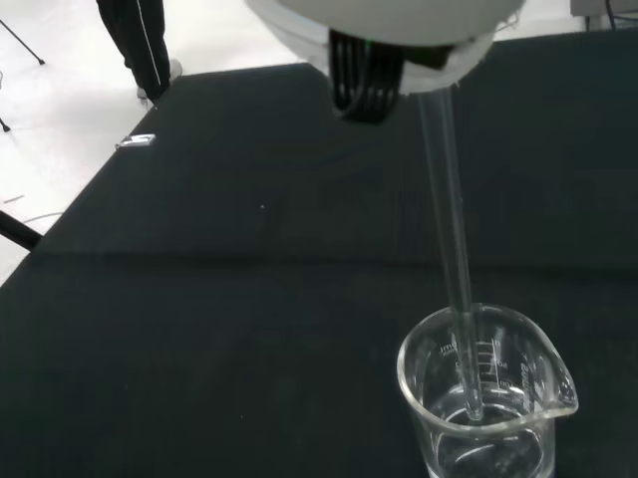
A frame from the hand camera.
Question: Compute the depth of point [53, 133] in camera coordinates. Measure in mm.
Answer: Approximately 2472 mm.

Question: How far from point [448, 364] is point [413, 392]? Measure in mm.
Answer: Approximately 43 mm.

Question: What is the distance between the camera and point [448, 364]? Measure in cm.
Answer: Approximately 31.0 cm.

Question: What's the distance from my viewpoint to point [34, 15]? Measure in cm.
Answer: Approximately 376.3 cm.

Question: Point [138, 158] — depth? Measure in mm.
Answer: Approximately 678 mm.

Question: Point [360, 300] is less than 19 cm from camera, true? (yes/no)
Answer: No.

